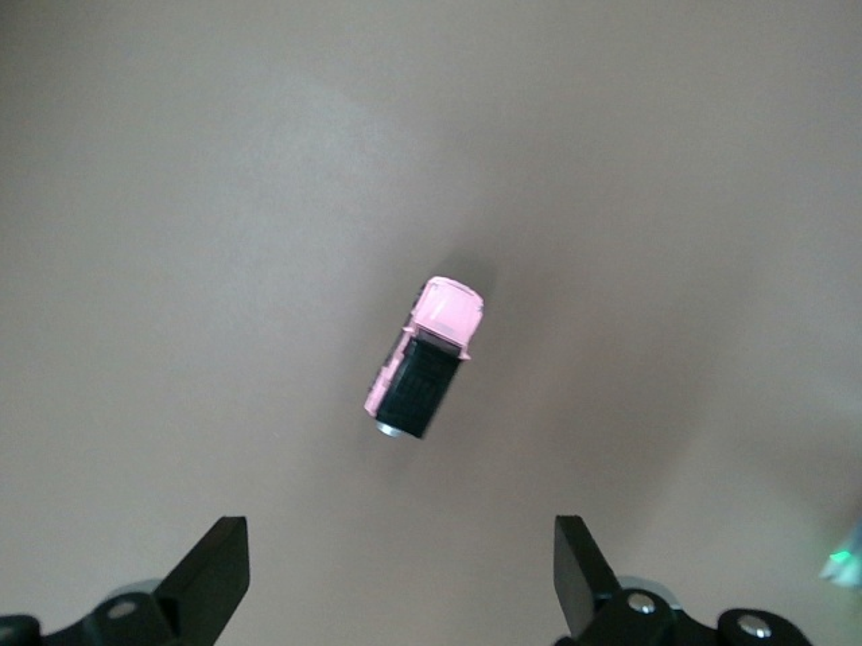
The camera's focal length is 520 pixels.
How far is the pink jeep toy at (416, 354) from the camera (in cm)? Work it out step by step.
Actual span ≈ 5.5 cm
Endpoints: (395, 343), (453, 374)
Span in the image = √((453 − 395)² + (374 − 343)²) = 66 px
Depth = focal length × actual span ÷ span in the image = 520 × 5.5 ÷ 66 = 43.3 cm
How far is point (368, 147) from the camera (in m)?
0.408
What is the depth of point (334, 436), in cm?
44.0
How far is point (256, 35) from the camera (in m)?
0.385
